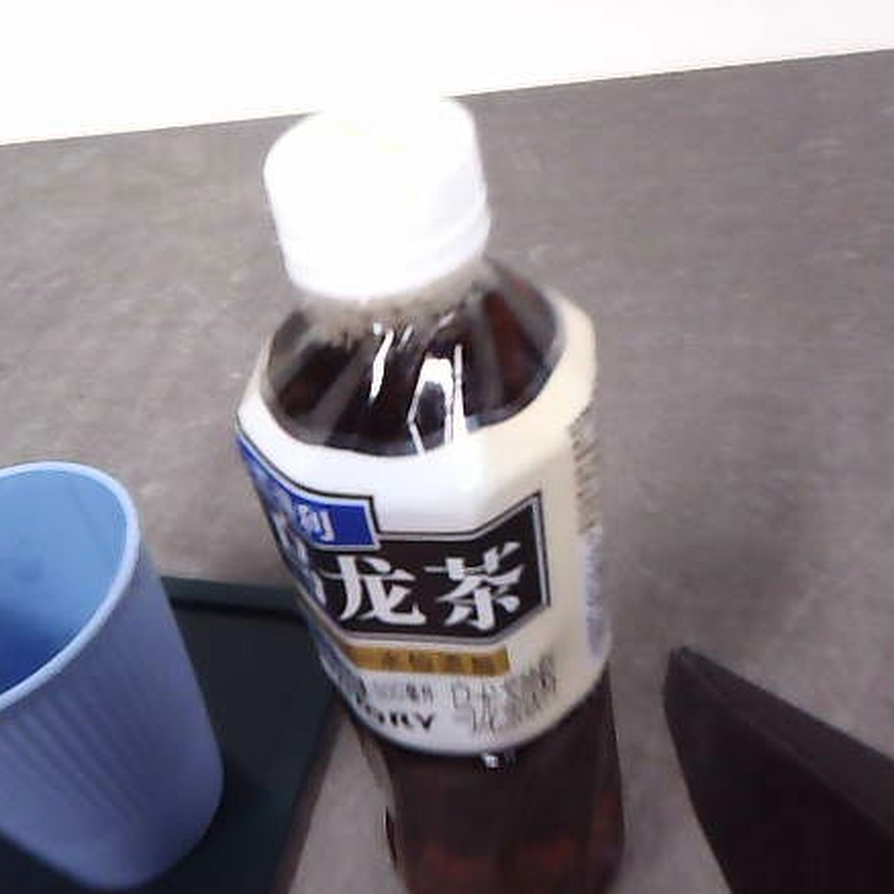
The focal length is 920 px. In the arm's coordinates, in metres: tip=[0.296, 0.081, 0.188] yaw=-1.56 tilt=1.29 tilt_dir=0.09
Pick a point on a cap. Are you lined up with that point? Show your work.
Cap: pixel (374, 186)
Going straight down, the gripper lands: below the image
Error right in the image ~ 0.019 m
Error up in the image ~ 0.034 m
Image right, in the arm's axes = (cos(yaw), sin(yaw)) = (cos(-1.56), sin(-1.56)) = (0.011, -1.000)
Image up, in the arm's axes = (-sin(yaw), cos(yaw)) = (1.000, 0.011)
Move = error right * image right + error up * image up = 0.019 * (0.011, -1.000) + 0.034 * (1.000, 0.011) = (0.034, -0.019) m
Goal = tip + move = (0.296, 0.081) + (0.034, -0.019) = (0.330, 0.062) m
Distance to move = sqrt(0.034**2 + (-0.019)**2) = 0.039 m
Lined up (within 0.02 m)? 0.039 >= 0.02, so no
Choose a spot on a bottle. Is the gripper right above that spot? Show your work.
Bottle: pixel (415, 437)
Going straight down, the gripper lands: below the image
Error right in the image ~ 0.016 m
Error up in the image ~ 0.028 m
Image right, in the arm's axes = (cos(yaw), sin(yaw)) = (cos(-1.56), sin(-1.56)) = (0.011, -1.000)
Image up, in the arm's axes = (-sin(yaw), cos(yaw)) = (1.000, 0.011)
Move = error right * image right + error up * image up = 0.016 * (0.011, -1.000) + 0.028 * (1.000, 0.011) = (0.028, -0.016) m
Goal = tip + move = (0.296, 0.081) + (0.028, -0.016) = (0.324, 0.065) m
Distance to move = sqrt(0.028**2 + (-0.016)**2) = 0.032 m
Lined up (within 0.02 m)? 0.032 >= 0.02, so no
